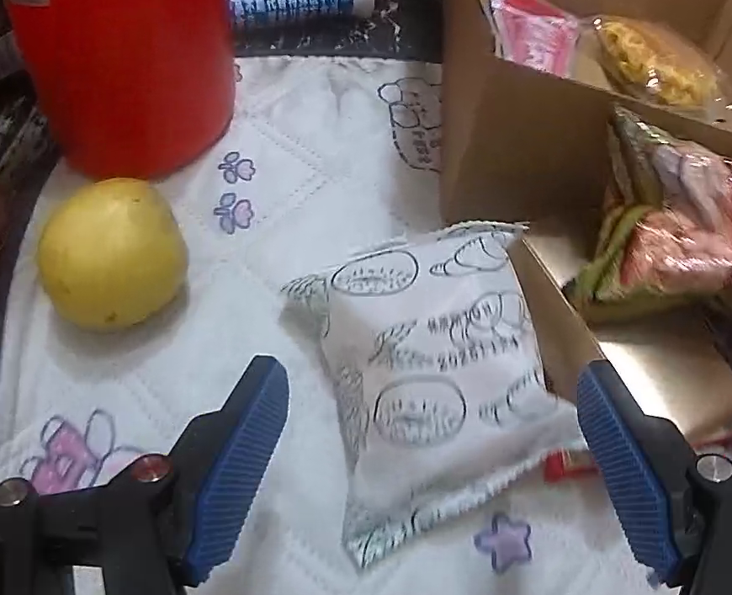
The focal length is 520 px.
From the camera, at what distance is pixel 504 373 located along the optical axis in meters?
0.141

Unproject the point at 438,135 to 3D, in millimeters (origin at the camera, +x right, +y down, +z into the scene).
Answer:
(36, -82, 251)

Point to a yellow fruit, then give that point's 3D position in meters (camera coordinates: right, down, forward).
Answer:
[110,252], at (-0.085, -0.012, 0.157)

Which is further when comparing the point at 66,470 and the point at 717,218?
the point at 66,470

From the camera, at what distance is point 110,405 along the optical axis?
0.571 ft

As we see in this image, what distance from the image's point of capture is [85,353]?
182 mm

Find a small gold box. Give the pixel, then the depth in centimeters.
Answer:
(665, 374), 13.6 centimeters

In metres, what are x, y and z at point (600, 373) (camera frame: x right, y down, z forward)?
(0.052, 0.018, 0.106)

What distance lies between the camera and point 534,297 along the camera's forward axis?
0.159m

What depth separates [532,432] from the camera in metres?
0.137

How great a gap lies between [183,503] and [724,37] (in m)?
0.454

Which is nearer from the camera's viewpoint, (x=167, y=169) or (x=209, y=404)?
(x=209, y=404)

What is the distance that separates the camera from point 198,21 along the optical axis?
7.11 inches

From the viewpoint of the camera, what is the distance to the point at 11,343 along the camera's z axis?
0.560ft

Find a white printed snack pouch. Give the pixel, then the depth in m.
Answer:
(430,316), 0.151 m

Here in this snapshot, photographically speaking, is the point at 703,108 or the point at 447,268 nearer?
the point at 447,268

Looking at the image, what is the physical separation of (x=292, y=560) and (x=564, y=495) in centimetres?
9.8

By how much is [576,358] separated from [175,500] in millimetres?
120

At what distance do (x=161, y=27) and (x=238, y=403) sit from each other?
148 mm

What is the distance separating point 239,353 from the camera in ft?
0.619
